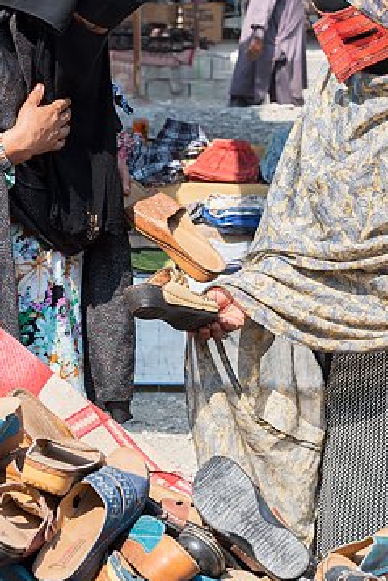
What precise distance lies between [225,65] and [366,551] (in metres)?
12.3

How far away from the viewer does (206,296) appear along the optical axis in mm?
2709

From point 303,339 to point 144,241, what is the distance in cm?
252

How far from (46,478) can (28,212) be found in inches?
39.7

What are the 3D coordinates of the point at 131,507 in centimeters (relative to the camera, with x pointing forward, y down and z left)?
(207, 34, 10)

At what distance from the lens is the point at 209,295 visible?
8.96 ft

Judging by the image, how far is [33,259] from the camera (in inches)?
119

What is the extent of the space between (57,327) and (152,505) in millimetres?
927

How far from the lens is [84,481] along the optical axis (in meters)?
2.10

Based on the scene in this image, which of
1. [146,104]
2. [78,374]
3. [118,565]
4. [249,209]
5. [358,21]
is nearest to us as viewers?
[118,565]

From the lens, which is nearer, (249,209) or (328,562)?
(328,562)

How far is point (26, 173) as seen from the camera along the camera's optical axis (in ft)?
9.62

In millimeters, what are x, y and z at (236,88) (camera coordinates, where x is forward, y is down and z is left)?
(11709, -1832, -388)

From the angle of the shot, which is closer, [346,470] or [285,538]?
[285,538]

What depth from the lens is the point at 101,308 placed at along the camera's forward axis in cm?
310

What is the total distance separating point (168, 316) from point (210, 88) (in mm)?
11019

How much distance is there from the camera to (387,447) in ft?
9.00

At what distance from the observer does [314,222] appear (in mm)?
2763

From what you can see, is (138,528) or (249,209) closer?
(138,528)

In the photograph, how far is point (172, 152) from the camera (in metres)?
6.67

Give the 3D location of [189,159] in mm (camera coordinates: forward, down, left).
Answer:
(6655, -673, 21)

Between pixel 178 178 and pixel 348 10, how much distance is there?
388cm

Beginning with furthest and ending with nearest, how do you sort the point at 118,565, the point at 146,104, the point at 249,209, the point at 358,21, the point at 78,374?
the point at 146,104
the point at 249,209
the point at 78,374
the point at 358,21
the point at 118,565
